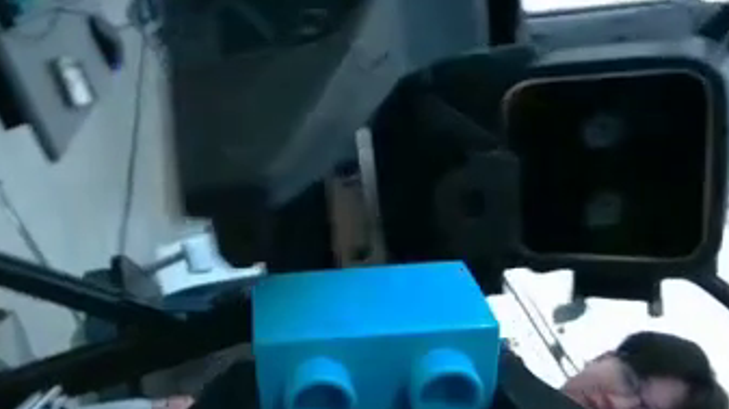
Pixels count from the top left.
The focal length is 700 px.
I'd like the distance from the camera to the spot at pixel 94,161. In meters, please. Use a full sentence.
The range from the camera to the spot at pixel 94,161 is 3.838 meters.
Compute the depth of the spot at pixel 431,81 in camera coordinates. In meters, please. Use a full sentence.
The spot at pixel 431,81 lies at roughly 0.161 meters from the camera.
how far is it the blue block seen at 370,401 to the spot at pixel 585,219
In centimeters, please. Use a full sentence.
In the real scene, the blue block seen at 370,401 and the spot at pixel 585,219 are separated by 9.6 centimeters, point to point.
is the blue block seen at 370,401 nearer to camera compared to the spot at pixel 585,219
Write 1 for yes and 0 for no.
1
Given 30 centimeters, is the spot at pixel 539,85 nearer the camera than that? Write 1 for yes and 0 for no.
1
